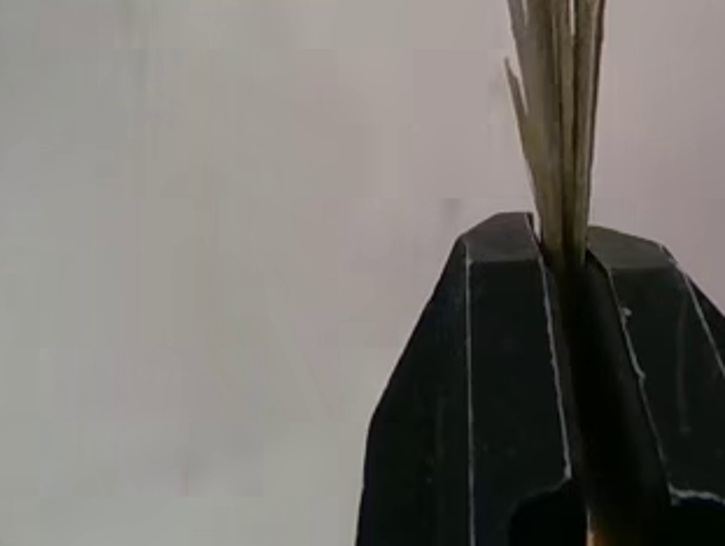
Tell me how far into the scene pixel <670, 386> sits, measured from the camera. Measure in cm. Round it. Write numbers in words.
seven centimetres
Tell me how far into the scene pixel <500, 432> sits, measured from the camera. Measure in cm. Round it. Write numbers in words.
six centimetres
Tell me how far into the scene pixel <490, 327> sits, measured from the camera. Measure in cm. Round it. Write numbers in words.
seven centimetres
Tell me how far into the scene pixel <124, 106> sits, measured from the camera. Measure in cm. Round it. Write numbers in words.
twenty centimetres
